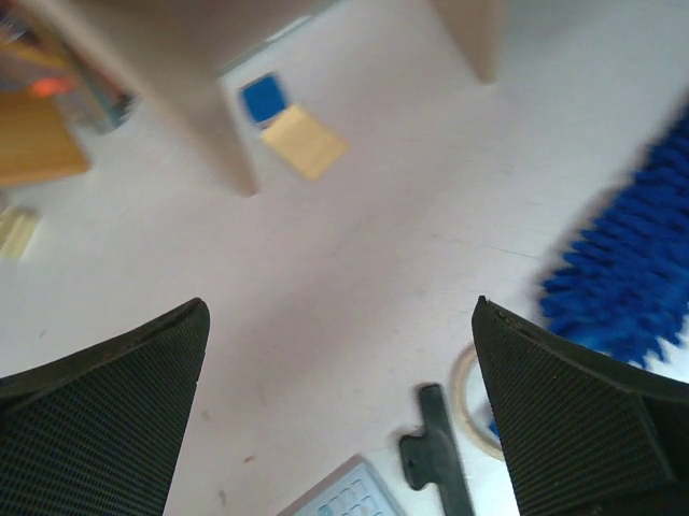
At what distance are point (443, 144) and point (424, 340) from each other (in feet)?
0.588

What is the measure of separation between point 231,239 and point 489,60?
11.26 inches

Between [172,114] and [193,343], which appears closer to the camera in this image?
[193,343]

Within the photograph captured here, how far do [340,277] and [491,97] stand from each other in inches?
8.59

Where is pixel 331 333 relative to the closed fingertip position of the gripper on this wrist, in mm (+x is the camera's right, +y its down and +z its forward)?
(-10, 48, 216)

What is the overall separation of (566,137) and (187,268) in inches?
14.59

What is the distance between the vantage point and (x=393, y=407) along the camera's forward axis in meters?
0.336

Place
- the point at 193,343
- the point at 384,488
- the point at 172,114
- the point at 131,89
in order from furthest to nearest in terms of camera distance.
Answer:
1. the point at 384,488
2. the point at 172,114
3. the point at 131,89
4. the point at 193,343

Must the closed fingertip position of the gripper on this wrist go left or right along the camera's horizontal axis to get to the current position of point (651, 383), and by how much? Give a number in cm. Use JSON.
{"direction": "right", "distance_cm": 5.8}

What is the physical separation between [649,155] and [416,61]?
22.5 centimetres

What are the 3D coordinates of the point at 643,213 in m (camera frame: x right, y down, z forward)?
(0.222, -0.033, 0.311)

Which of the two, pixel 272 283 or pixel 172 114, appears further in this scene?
pixel 272 283

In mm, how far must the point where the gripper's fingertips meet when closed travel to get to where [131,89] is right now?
218

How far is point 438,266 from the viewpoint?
35.9cm

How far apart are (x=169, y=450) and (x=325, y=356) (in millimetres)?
249

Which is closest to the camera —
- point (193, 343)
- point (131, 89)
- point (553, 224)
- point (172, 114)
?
point (193, 343)

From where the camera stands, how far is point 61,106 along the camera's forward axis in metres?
0.529

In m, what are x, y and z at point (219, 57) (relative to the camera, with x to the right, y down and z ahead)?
(-0.139, -0.222, 0.466)

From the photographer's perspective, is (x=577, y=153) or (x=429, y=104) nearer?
(x=577, y=153)

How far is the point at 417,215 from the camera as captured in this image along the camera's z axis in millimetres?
376

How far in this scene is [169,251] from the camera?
0.431 metres

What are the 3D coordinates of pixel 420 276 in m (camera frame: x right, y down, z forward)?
(0.064, 0.016, 0.360)

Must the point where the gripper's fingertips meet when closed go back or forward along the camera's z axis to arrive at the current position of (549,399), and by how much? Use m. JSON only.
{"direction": "back", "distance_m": 0.054}

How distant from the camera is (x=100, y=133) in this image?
50.1cm

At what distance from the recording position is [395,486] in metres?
0.320

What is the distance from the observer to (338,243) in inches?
15.24

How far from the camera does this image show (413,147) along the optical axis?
1.297ft
